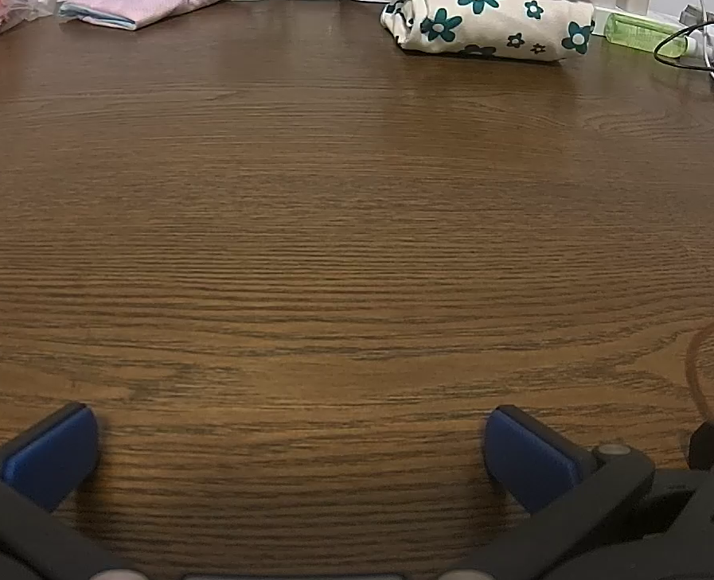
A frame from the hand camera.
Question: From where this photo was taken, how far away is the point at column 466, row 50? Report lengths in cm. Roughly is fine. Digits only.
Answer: 41

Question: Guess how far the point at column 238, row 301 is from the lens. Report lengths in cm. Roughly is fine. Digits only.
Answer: 20

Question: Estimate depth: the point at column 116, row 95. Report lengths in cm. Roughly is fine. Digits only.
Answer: 33

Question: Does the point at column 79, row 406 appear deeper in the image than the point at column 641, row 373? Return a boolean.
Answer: False

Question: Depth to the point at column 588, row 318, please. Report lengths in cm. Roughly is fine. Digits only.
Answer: 20

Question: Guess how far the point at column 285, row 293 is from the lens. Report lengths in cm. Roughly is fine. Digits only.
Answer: 20

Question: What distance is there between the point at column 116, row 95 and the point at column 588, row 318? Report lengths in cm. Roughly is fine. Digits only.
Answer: 30

